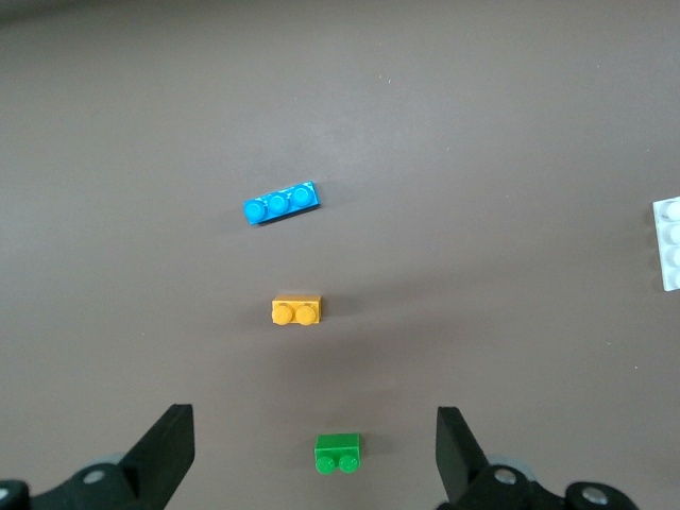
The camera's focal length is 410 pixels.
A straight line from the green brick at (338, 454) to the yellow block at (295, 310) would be 214 mm long.
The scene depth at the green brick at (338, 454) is 575 mm.
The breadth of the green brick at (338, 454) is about 64 mm.
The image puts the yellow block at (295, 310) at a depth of 550 mm.
